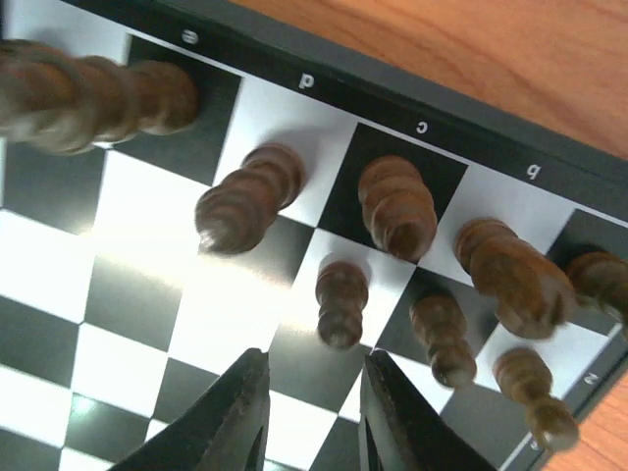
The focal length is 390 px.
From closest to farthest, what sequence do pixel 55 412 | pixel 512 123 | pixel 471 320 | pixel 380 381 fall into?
pixel 380 381
pixel 512 123
pixel 471 320
pixel 55 412

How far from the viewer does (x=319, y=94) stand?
3.88 inches

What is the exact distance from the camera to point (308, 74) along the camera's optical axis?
0.097m

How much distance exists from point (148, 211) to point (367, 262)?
67mm

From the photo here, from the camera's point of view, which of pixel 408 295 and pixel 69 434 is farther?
pixel 69 434

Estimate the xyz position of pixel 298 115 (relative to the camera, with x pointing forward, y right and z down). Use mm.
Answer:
(101, -4, -31)

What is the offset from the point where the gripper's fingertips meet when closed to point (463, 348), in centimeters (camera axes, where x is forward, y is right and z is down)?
(0.2, 3.7, -0.5)

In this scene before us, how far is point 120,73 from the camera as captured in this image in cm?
7.1

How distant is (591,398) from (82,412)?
18.1 centimetres

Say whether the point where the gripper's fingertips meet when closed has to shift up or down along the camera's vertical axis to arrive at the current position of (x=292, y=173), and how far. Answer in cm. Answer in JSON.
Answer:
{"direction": "up", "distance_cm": 4.9}

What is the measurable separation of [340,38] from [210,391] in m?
0.097

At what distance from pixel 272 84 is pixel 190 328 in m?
0.081

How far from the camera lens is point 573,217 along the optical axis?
10.4 cm

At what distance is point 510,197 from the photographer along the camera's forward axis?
4.07 inches

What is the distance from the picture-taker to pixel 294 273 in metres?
0.117

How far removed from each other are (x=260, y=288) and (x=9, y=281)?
0.284ft

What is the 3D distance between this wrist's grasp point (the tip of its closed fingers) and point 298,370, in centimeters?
3.7

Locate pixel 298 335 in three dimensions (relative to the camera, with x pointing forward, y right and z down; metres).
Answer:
(0.125, -0.005, 0.032)

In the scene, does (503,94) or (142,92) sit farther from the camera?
(503,94)

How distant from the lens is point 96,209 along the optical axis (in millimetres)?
116

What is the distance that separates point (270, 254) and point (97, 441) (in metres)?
0.111

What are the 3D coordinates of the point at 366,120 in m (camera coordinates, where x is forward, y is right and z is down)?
(0.100, 0.013, -0.030)

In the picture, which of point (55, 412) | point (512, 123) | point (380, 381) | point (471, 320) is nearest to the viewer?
point (380, 381)

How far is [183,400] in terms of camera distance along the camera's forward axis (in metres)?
0.139

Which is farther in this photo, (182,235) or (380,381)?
(182,235)

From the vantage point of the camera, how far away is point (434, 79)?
0.362 feet

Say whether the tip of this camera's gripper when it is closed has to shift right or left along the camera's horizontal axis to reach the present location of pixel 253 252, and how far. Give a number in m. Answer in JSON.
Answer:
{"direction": "left", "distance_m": 0.019}
